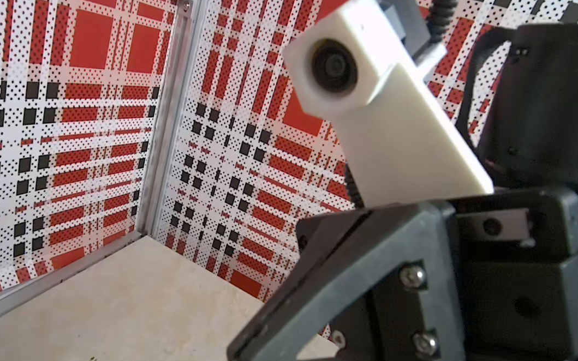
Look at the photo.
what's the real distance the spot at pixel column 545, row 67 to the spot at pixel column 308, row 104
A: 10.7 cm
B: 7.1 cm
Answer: A
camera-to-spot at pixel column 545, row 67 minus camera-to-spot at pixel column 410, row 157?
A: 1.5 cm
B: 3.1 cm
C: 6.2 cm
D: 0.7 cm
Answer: B
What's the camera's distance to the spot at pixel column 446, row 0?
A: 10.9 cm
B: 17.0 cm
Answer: B
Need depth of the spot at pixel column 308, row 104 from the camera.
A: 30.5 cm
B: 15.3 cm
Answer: B
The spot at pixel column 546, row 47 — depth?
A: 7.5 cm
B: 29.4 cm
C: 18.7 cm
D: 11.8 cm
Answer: C
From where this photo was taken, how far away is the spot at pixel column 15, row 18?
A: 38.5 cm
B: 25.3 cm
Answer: A
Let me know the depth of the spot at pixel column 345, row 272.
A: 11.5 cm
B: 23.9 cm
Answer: A
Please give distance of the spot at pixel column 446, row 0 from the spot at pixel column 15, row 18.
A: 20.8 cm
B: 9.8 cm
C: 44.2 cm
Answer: C
